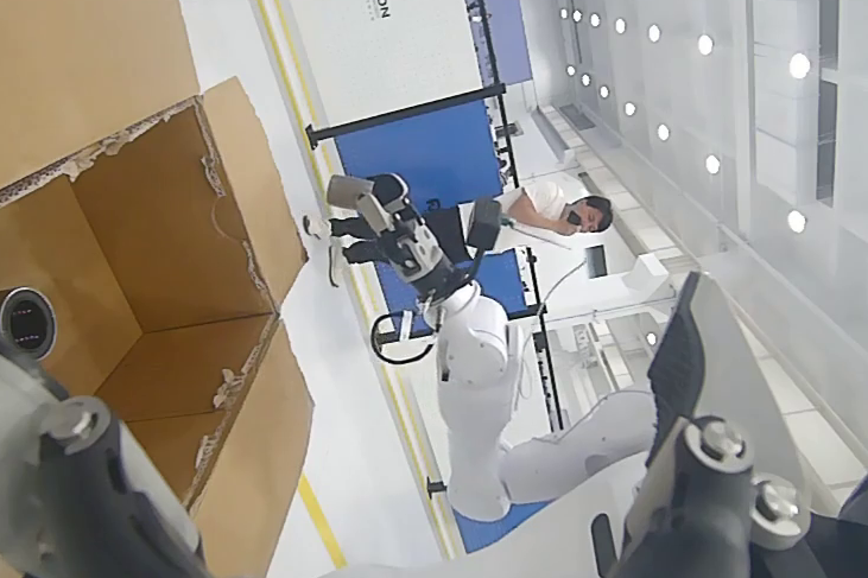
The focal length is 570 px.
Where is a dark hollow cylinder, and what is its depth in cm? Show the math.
Location: (27, 319)
Edges: (7, 290), (48, 352)
Apparent size = √((48 - 7)² + (352 - 290)²) = 74 px
True size ≈ 5.0 cm
Distance = focal length · true size / apparent size = 570 · 5.0 / 74 = 38.5 cm
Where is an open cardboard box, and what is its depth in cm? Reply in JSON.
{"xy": [8, 25], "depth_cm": 26.7}
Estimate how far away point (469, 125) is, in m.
3.193
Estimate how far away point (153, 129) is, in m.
0.505
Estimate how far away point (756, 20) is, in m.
6.087
